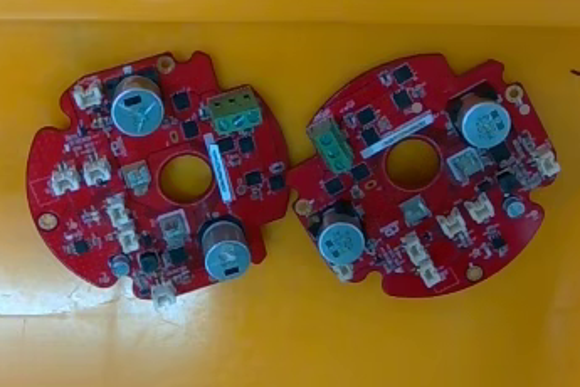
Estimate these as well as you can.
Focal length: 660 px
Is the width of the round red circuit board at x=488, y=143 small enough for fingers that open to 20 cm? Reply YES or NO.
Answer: YES
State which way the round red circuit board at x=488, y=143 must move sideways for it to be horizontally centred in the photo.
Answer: Left
